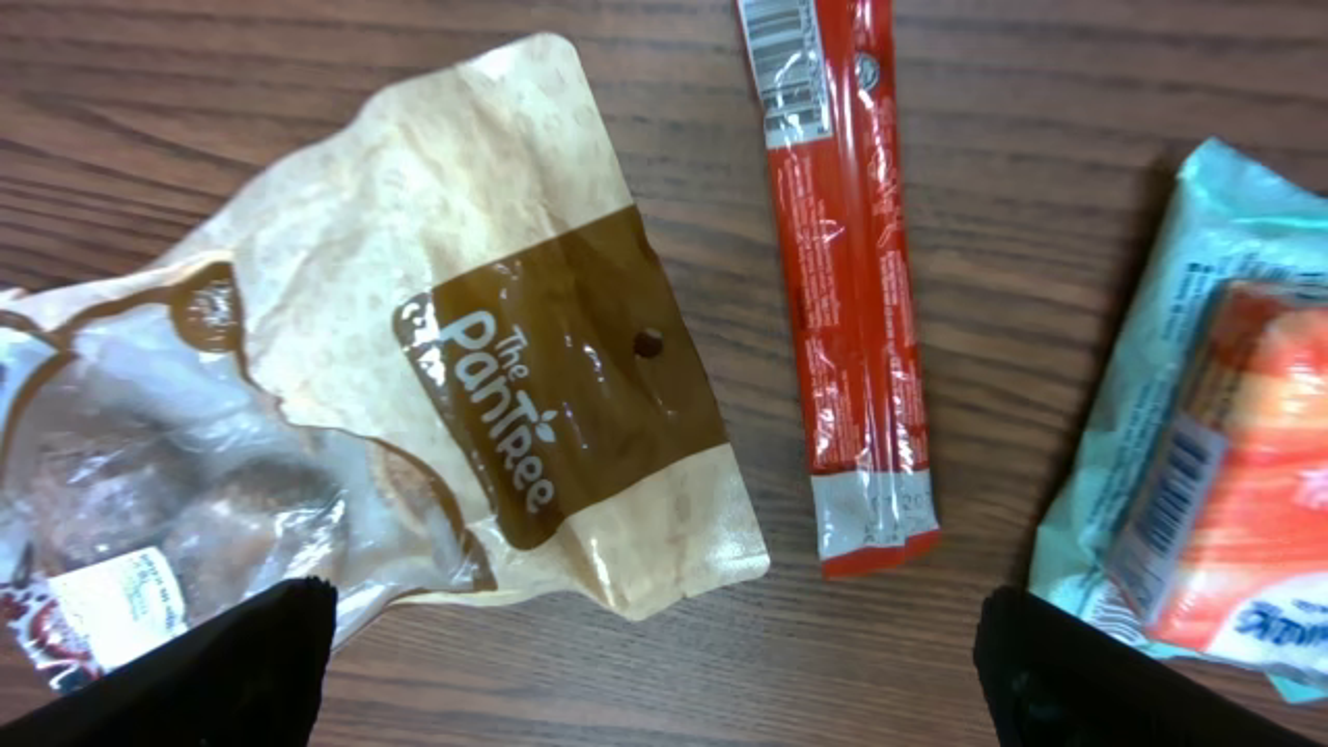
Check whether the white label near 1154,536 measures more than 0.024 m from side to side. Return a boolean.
false
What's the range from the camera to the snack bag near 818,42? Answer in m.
0.144 m
